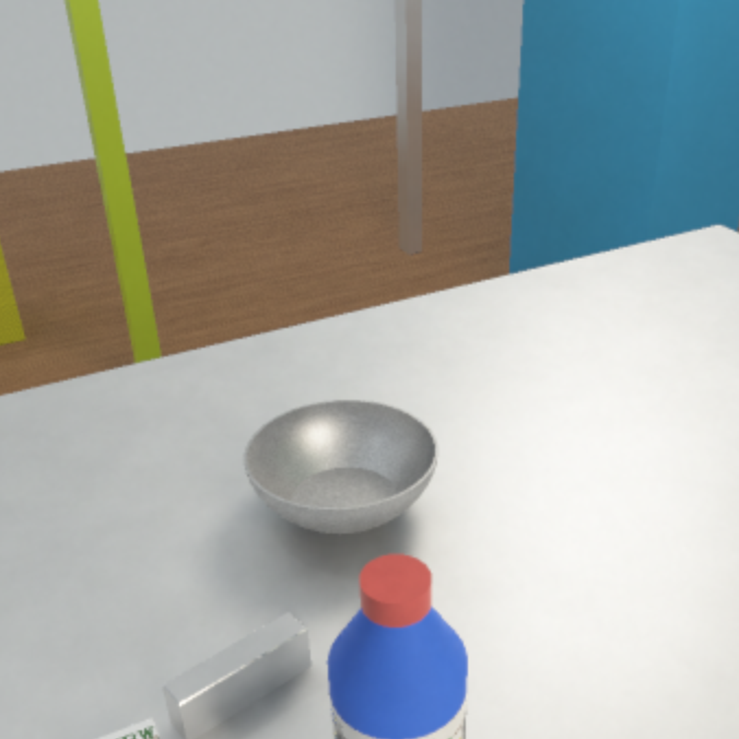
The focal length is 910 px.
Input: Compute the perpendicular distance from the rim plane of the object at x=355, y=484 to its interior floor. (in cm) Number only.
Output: 4.3
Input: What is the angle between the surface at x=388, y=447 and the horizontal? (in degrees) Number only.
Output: 51
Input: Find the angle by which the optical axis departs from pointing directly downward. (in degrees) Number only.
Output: 61
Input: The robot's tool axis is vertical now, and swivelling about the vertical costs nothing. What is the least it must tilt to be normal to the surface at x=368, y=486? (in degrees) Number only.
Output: 0
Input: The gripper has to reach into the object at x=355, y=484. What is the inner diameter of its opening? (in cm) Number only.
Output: 13.3
